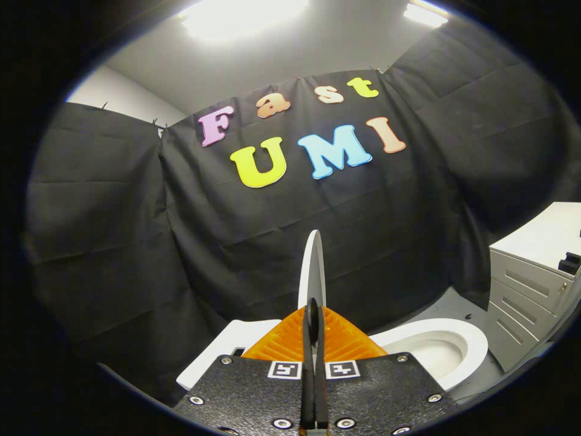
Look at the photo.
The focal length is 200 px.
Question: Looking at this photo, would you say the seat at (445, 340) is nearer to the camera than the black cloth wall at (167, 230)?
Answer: yes

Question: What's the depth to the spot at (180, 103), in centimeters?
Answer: approx. 204.8 cm

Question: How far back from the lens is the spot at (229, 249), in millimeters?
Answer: approx. 1104 mm

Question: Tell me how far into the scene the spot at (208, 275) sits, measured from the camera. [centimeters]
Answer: approx. 107.2 cm

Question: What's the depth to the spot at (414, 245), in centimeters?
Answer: approx. 104.2 cm

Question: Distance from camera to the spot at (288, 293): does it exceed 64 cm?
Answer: yes

